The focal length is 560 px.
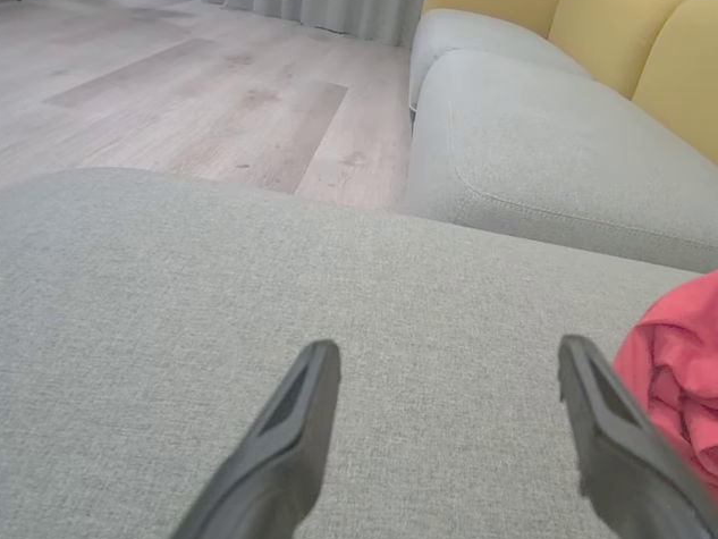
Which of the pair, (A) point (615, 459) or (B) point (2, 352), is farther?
(B) point (2, 352)

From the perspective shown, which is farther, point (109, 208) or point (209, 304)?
point (109, 208)

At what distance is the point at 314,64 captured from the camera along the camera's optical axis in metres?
2.672

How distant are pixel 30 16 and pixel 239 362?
2717mm

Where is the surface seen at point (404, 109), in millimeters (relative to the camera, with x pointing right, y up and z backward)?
(187, 640, -2261)

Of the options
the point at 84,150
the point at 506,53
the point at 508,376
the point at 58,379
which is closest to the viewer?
the point at 58,379

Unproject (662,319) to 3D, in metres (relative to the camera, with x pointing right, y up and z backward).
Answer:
(0.133, -0.021, -0.226)

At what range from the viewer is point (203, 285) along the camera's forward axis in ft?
1.092

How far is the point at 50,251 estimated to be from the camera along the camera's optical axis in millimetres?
352

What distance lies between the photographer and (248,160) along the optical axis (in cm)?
151.9

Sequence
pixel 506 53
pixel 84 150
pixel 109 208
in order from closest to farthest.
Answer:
pixel 109 208 < pixel 84 150 < pixel 506 53

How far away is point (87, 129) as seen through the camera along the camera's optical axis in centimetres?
151.7

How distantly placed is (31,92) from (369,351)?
1.740 metres

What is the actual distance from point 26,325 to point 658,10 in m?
1.773

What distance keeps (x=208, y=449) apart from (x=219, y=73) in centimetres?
220.3

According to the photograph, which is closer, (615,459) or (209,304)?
(615,459)

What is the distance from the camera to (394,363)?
0.938ft

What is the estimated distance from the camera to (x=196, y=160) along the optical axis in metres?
1.457

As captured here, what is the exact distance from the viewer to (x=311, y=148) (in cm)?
167.7

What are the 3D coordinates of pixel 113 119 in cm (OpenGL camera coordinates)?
(-64.3, 39.6, -160.6)

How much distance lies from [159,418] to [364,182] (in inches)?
51.59

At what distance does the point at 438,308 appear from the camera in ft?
1.104

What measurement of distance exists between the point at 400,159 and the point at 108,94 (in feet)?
2.876
